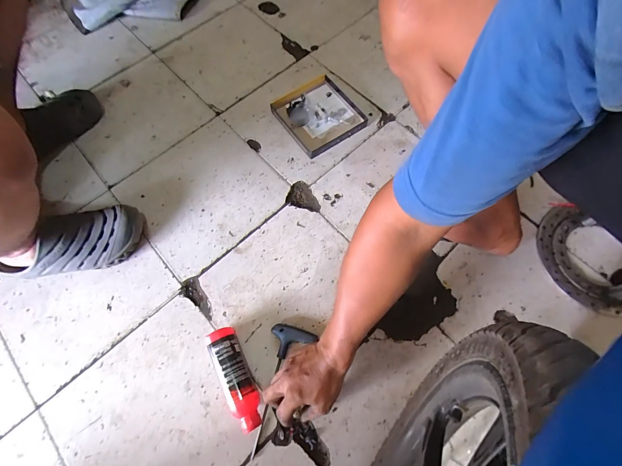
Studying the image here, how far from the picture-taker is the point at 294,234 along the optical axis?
601mm

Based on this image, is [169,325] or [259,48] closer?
[169,325]

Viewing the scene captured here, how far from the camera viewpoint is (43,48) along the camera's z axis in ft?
2.62

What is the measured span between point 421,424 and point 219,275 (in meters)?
0.41

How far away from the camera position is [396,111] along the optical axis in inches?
27.94

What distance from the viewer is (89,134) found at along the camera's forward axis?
0.69 meters

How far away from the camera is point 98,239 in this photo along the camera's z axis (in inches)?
21.86

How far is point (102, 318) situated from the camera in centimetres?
55.0

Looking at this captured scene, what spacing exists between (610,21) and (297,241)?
503mm

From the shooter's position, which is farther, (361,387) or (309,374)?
(361,387)

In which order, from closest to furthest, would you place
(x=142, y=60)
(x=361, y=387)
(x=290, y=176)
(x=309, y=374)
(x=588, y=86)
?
(x=588, y=86) → (x=309, y=374) → (x=361, y=387) → (x=290, y=176) → (x=142, y=60)

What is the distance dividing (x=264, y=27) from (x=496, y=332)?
910mm

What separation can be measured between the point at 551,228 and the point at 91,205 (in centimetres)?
95.4

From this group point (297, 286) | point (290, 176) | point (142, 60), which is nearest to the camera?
point (297, 286)

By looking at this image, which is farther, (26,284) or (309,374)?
(26,284)

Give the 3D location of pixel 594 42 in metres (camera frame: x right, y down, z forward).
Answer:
(0.138, -0.093, 0.143)

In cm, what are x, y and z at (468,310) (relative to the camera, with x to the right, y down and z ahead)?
(28.9, 14.2, 54.0)

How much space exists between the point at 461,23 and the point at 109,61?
0.88 m

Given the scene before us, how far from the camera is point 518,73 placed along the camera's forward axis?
17.7 centimetres

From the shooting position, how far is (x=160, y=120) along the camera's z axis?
27.90 inches

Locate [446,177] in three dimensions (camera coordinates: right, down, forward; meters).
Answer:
(0.108, -0.044, 0.234)

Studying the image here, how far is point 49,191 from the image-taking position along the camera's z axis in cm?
64.9

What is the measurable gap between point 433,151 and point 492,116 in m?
0.05
